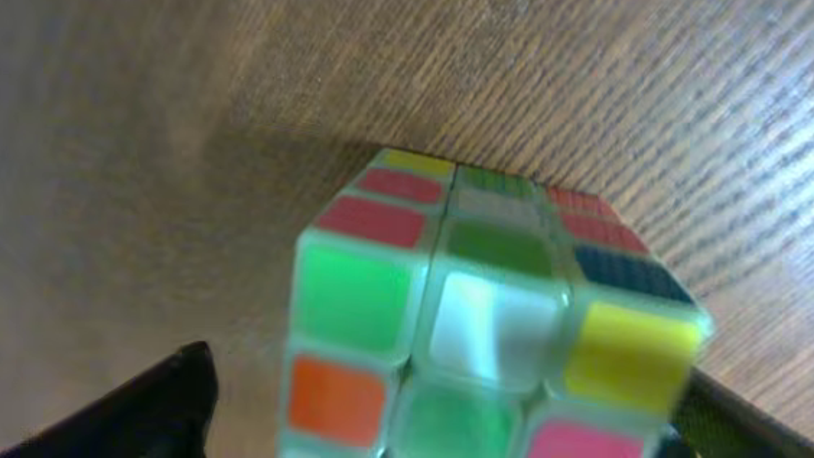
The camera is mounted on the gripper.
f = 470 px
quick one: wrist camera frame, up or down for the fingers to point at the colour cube up
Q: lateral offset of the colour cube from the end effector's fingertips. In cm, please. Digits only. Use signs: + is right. 1.3
